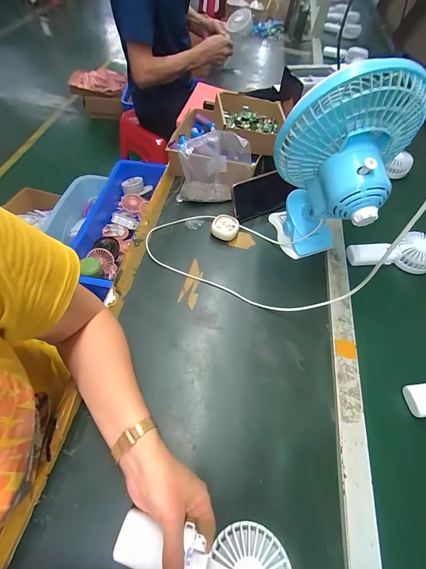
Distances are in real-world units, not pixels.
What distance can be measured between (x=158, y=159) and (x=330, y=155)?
0.960 m

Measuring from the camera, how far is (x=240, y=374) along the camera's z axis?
421 mm

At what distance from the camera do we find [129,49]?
32.57 inches

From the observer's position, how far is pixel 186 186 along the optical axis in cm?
59.0

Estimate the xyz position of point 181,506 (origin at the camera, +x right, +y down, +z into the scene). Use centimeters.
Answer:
(-3.2, 22.9, 27.6)

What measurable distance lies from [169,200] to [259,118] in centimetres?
29.6

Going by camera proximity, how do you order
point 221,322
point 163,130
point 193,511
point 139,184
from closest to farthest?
1. point 193,511
2. point 221,322
3. point 139,184
4. point 163,130

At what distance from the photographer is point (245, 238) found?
0.563 m

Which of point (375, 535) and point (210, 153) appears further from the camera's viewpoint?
point (210, 153)

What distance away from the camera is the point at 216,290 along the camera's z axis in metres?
0.496

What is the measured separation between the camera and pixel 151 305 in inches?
18.31

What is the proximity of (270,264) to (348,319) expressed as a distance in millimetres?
179

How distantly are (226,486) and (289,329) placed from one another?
0.244m

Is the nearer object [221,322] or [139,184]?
[221,322]

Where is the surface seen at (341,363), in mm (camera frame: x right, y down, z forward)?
(209, 129, 435)

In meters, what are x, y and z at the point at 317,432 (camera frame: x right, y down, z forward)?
(0.149, 0.211, 0.380)

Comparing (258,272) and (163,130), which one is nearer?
(258,272)

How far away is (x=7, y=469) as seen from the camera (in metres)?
0.233

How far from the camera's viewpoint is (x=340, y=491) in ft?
1.126

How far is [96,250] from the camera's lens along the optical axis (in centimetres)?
84.4

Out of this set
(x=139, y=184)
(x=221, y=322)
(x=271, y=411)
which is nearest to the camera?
(x=271, y=411)

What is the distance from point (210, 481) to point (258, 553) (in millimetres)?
93

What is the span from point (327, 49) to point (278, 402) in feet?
4.460
